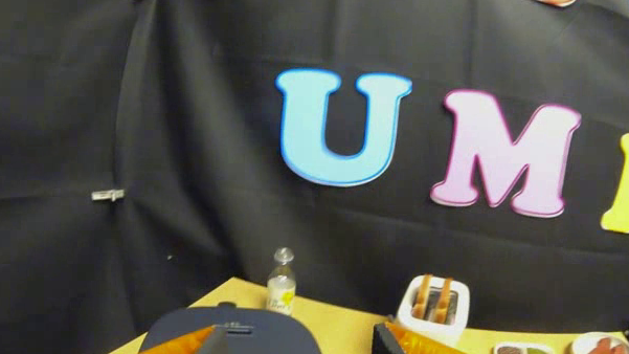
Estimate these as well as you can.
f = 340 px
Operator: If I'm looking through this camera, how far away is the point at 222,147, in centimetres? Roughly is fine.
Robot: Around 87 centimeters.
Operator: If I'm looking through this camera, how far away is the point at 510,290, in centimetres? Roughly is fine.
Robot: Around 72 centimeters.
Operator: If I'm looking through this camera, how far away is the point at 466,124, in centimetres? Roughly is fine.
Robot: Around 73 centimeters.
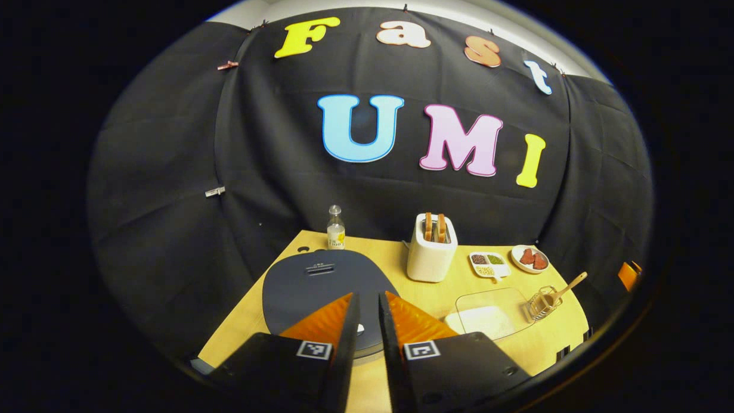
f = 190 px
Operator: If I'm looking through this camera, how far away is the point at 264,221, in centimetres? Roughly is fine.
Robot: Around 83 centimeters.
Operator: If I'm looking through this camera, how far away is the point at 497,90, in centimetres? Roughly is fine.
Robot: Around 52 centimeters.
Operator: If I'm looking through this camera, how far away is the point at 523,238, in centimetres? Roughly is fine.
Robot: Around 80 centimeters.
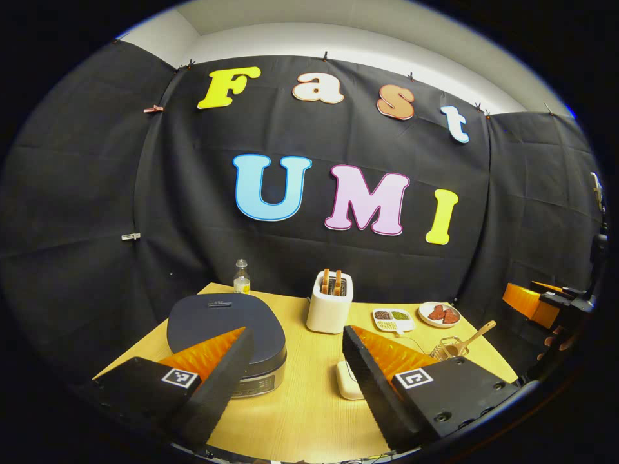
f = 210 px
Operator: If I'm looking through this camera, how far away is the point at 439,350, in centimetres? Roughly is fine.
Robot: Around 42 centimeters.
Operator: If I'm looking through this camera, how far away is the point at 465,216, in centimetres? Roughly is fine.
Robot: Around 84 centimeters.
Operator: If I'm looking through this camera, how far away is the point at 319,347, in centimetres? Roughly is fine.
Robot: Around 54 centimeters.
